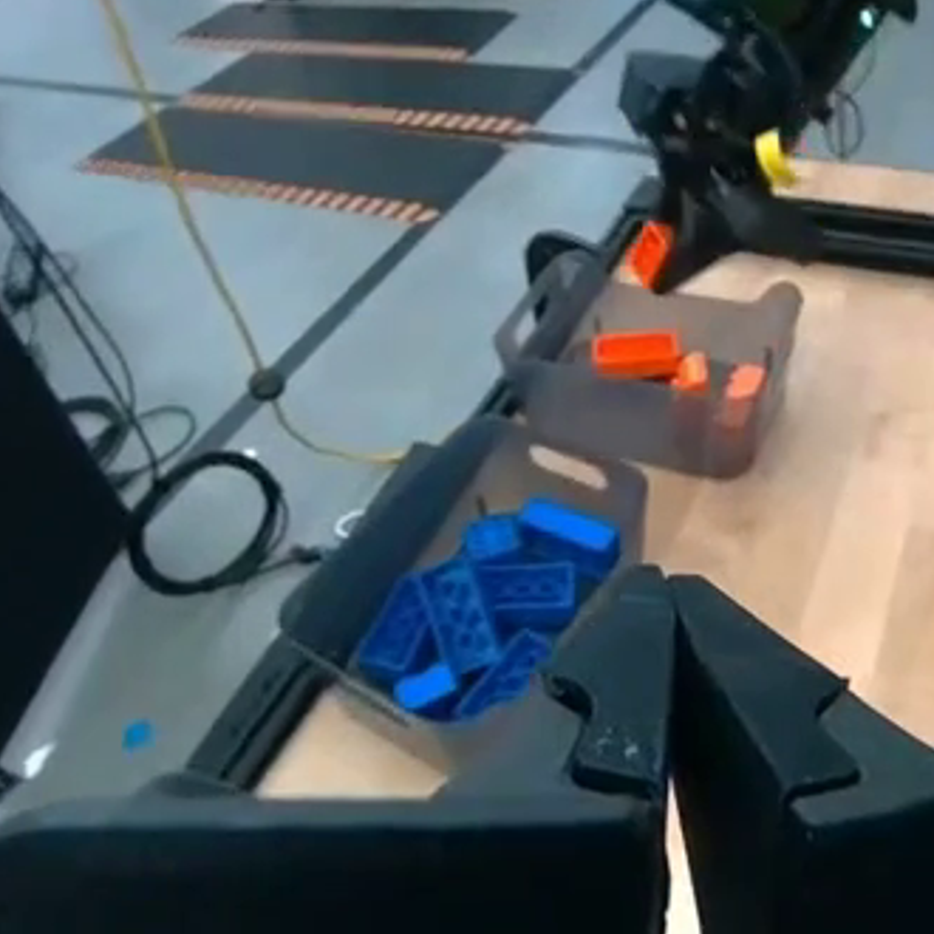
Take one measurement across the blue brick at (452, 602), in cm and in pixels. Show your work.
Real size ≈ 6.4 cm
Endpoints: (439, 568), (478, 665)
Apparent size = sqrt((478 - 439)^2 + (665 - 568)^2) = 105 px
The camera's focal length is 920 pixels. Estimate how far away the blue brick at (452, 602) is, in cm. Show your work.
Distance = focal length * real size / apparent size = 920 * 6.4 / 105 = 56.1 cm
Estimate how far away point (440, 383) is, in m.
2.079
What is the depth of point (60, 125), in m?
3.303
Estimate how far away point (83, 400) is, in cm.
212.4
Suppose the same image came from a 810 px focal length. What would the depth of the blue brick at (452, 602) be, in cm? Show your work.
Distance = focal length * real size / apparent size = 810 * 6.4 / 105 = 49.4 cm
